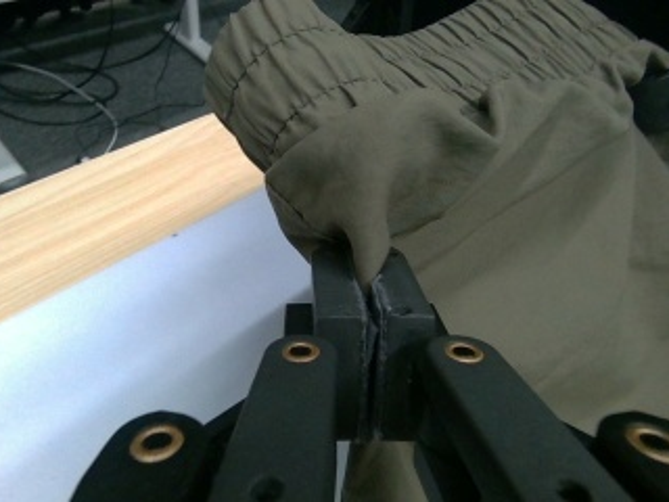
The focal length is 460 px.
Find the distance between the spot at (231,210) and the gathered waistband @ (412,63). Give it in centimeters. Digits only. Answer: 12.5
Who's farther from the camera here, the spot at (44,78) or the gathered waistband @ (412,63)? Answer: spot at (44,78)
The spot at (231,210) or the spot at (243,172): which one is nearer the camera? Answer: spot at (231,210)
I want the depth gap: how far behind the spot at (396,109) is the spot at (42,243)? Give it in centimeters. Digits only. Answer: 13.5
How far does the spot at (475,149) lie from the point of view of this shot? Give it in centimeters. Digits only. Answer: 12.1
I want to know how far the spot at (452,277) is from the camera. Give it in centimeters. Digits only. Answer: 15.6
